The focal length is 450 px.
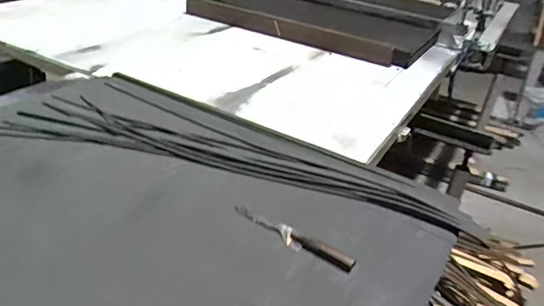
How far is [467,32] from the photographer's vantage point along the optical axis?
5.937ft

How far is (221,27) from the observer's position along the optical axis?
188.3 centimetres

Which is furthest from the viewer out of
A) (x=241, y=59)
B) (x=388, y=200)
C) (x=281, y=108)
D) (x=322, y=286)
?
(x=241, y=59)

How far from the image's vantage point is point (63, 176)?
86.2cm

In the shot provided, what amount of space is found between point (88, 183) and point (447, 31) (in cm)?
153.1

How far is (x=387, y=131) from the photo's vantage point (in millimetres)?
1316

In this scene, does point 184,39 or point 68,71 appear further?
point 184,39

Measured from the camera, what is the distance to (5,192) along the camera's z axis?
2.539ft

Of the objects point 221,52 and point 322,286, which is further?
point 221,52

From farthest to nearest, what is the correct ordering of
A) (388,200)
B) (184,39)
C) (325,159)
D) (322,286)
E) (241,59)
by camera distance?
1. (184,39)
2. (241,59)
3. (325,159)
4. (388,200)
5. (322,286)

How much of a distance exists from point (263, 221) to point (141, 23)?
140.9 centimetres

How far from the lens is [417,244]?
766 mm

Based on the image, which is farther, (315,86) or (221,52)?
(221,52)

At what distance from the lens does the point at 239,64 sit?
159.3 centimetres

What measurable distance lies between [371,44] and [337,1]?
0.58 meters

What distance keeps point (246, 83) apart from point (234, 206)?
2.234 ft

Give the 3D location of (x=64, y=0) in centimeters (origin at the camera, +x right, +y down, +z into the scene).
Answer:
(-95.0, -69.9, 208.2)

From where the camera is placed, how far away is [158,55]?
165.8cm

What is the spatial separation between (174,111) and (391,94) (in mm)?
730

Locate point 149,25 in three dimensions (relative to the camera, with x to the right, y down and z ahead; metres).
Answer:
(-0.515, -0.537, 1.911)

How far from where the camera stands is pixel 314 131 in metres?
1.34

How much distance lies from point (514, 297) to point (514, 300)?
0.039ft

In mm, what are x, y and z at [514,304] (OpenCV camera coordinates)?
(774, 483, 1432)
